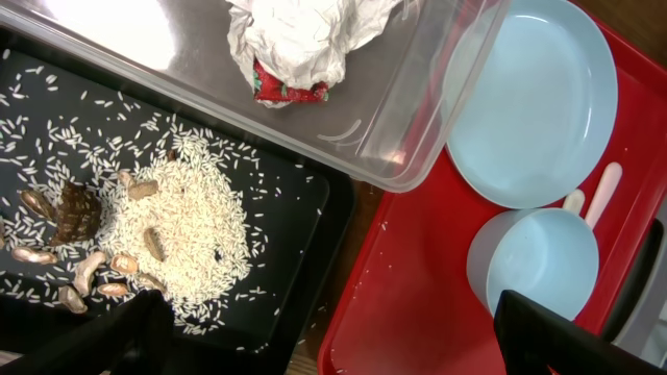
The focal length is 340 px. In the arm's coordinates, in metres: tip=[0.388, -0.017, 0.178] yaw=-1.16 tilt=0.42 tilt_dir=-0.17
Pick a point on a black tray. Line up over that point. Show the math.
Black tray: pixel (304, 233)
Where the gripper would land: (278, 204)
Offset right in the image ≈ 0.021 m
Offset up in the image ≈ -0.027 m
Image right, in the arm's axes = (cos(yaw), sin(yaw)) = (cos(-1.16), sin(-1.16)) = (0.399, -0.917)
Image up, in the arm's axes = (-sin(yaw), cos(yaw)) = (0.917, 0.399)
Move = offset right × image right + offset up × image up = 0.021 × (0.399, -0.917) + (-0.027) × (0.917, 0.399) = (-0.016, -0.030) m
Target = tip + move = (0.388, -0.017) + (-0.016, -0.030) = (0.372, -0.047) m
Length of the move = √((-0.016)² + (-0.030)²) = 0.034 m
Lined up to begin with (within 0.02 m)? 0.034 ≥ 0.02, so no
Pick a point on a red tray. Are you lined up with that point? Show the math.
Red tray: pixel (411, 328)
Where the gripper would land: (278, 204)
Offset right in the image ≈ 0.124 m
Offset up in the image ≈ -0.124 m
Image right, in the arm's axes = (cos(yaw), sin(yaw)) = (cos(-1.16), sin(-1.16)) = (0.399, -0.917)
Image up, in the arm's axes = (-sin(yaw), cos(yaw)) = (0.917, 0.399)
Move = offset right × image right + offset up × image up = 0.124 × (0.399, -0.917) + (-0.124) × (0.917, 0.399) = (-0.064, -0.163) m
Target = tip + move = (0.388, -0.017) + (-0.064, -0.163) = (0.324, -0.180) m
Length of the move = √((-0.064)² + (-0.163)²) = 0.175 m
Lined up (within 0.02 m)? 0.175 ≥ 0.02, so no
